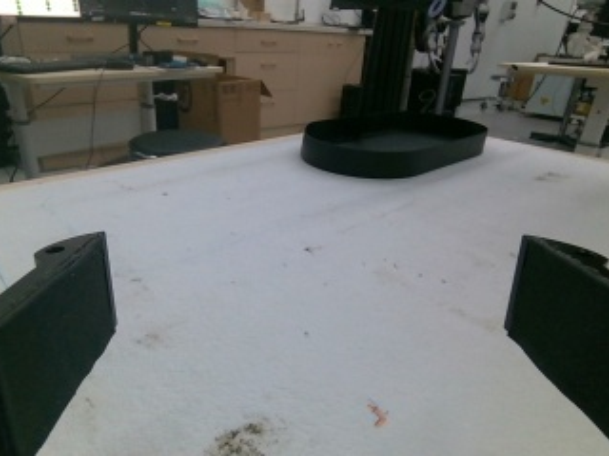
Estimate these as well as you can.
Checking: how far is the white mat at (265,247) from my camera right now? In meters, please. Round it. That's 0.29 meters.
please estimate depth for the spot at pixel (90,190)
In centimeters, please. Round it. It's 36 centimeters away.
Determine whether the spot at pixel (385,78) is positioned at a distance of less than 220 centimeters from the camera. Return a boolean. true
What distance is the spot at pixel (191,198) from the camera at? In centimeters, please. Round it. The camera is 36 centimeters from the spot at pixel (191,198).
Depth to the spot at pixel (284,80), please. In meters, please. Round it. It's roughly 3.03 meters from the lens.
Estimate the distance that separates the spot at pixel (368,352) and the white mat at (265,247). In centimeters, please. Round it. Somewhere around 11 centimeters.
